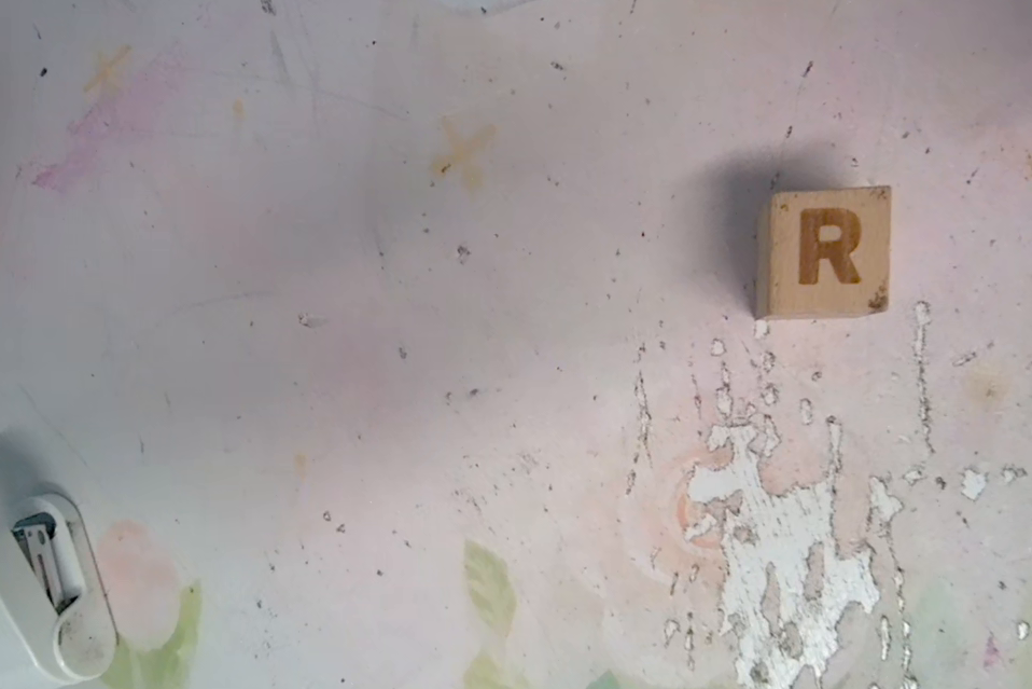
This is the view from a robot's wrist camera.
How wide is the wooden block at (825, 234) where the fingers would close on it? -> 3.2 cm
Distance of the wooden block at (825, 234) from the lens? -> 18.6 cm
